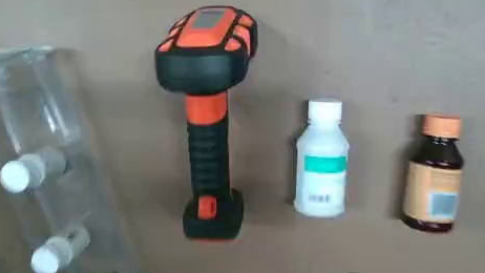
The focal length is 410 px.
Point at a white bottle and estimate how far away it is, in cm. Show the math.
Position in the image: (322, 144)
Endpoints: (320, 217), (324, 100)
Apparent size = √((324 − 320)² + (217 − 100)²) = 117 px
Actual size ≈ 10.0 cm
Depth = focal length × actual size ÷ apparent size = 410 × 10.0 ÷ 117 = 35.0 cm
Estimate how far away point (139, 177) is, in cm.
40.9
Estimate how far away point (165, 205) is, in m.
0.413
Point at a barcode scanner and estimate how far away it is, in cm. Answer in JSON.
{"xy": [203, 57], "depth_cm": 27.4}
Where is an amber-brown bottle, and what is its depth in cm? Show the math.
Position in the image: (437, 163)
Endpoints: (427, 231), (442, 116)
Apparent size = √((442 − 427)² + (231 − 116)²) = 116 px
Actual size ≈ 10.0 cm
Depth = focal length × actual size ÷ apparent size = 410 × 10.0 ÷ 116 = 35.3 cm
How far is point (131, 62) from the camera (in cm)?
38.2
